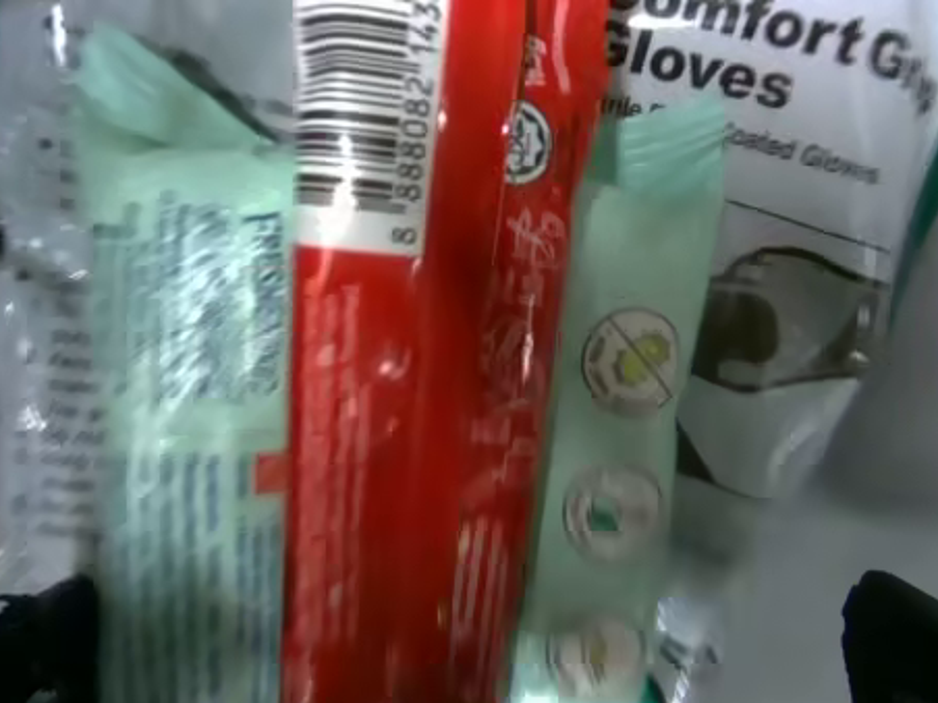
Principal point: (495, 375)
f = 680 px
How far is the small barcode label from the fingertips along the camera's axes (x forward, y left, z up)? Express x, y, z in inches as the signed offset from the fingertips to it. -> -1.4, 0.4, 2.5
